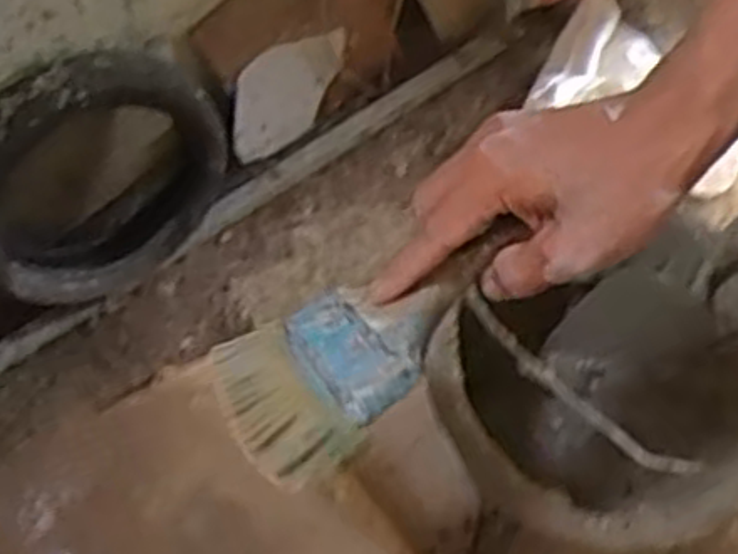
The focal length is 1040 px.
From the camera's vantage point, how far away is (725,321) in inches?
29.18

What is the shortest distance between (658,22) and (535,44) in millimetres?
261

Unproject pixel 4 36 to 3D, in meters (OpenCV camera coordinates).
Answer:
(-0.551, -0.364, 1.570)

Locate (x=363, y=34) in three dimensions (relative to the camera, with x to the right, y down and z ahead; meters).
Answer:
(-0.012, -0.469, 2.028)

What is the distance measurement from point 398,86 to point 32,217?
2.522 ft

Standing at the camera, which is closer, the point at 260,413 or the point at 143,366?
the point at 260,413

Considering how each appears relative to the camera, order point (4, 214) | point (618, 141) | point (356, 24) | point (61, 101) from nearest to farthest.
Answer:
point (618, 141) → point (61, 101) → point (4, 214) → point (356, 24)

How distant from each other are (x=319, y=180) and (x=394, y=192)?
15.4 cm

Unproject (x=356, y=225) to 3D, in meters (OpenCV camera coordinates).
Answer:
(-0.025, -0.102, 2.071)

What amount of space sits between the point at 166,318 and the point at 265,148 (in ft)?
1.277

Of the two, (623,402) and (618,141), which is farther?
(623,402)

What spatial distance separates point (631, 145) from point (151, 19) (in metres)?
1.418

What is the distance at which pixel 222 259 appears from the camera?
6.695 feet

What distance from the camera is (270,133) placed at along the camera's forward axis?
206.5 centimetres

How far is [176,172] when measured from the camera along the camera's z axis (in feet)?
6.499

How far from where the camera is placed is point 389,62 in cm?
208.2

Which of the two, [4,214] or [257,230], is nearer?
[4,214]

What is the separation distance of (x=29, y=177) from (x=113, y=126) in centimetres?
16.5

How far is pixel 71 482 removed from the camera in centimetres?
56.5

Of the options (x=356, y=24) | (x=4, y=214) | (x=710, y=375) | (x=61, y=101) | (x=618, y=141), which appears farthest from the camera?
(x=356, y=24)

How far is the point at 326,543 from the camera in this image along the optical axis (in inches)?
21.72

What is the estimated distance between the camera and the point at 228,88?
1.943 metres

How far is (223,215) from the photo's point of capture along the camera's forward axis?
201.7 centimetres
